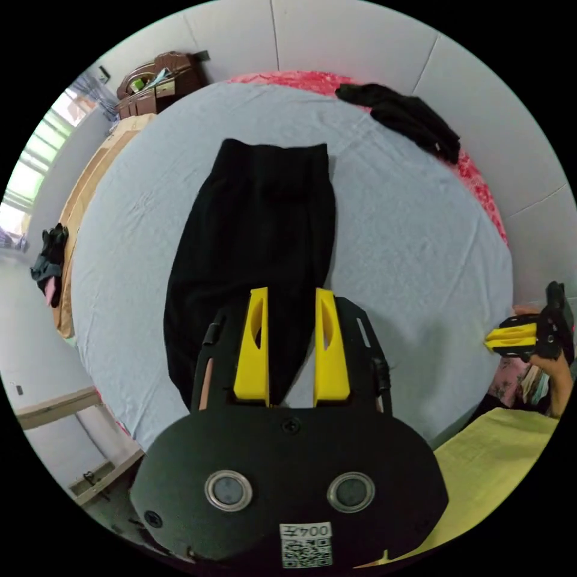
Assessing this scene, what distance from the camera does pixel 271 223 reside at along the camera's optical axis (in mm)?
250

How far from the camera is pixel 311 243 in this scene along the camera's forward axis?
24.9 centimetres

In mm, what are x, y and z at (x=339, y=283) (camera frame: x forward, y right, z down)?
(257, 74, -15)

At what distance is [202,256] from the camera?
25.0 centimetres

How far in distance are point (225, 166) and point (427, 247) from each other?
1.334ft

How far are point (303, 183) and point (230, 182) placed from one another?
0.421 feet

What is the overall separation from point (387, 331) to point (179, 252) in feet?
1.25

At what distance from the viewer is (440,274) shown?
24.8 centimetres

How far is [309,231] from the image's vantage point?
9.86 inches

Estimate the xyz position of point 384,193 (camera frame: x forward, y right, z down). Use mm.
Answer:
(262, 177, -191)

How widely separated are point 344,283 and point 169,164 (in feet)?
1.67

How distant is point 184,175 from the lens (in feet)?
0.93

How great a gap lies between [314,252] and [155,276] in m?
0.31

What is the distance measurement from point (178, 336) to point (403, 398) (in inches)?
16.72

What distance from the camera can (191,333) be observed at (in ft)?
0.82

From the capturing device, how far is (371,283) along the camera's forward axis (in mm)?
255

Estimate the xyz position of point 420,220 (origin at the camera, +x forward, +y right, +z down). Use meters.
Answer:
(0.256, 0.251, -0.141)

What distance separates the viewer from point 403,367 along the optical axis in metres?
0.24
